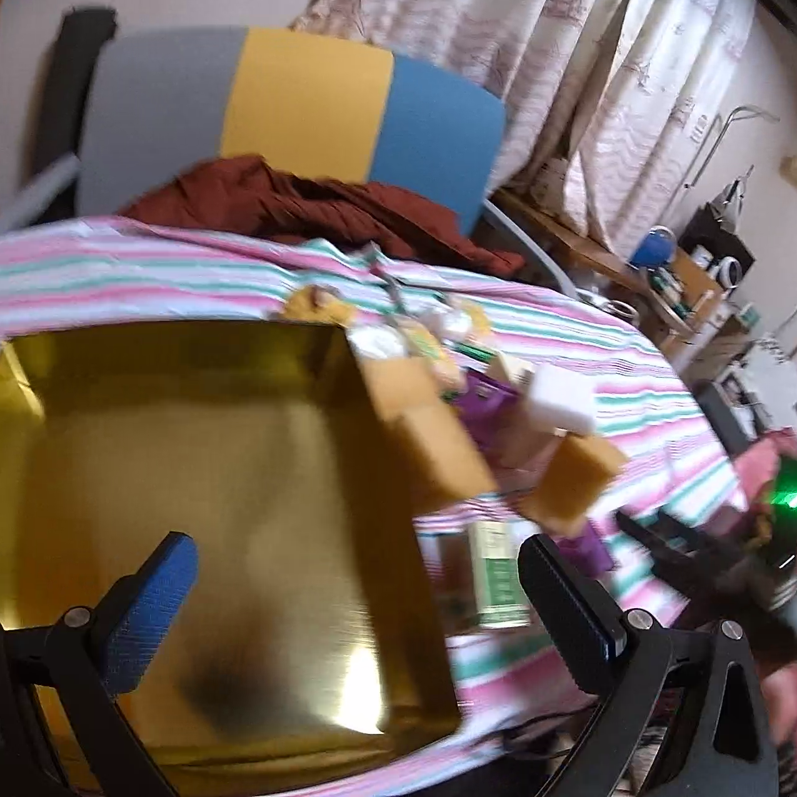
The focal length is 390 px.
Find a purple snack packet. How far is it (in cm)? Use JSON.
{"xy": [482, 406], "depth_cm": 29.5}
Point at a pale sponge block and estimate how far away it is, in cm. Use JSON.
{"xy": [586, 465], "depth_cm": 24.0}
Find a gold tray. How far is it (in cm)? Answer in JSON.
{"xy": [298, 668], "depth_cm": 17.9}
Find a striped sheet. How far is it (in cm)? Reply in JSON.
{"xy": [677, 459], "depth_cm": 44.1}
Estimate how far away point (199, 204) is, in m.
0.462
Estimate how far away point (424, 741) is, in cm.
14.1
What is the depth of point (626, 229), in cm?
124.8
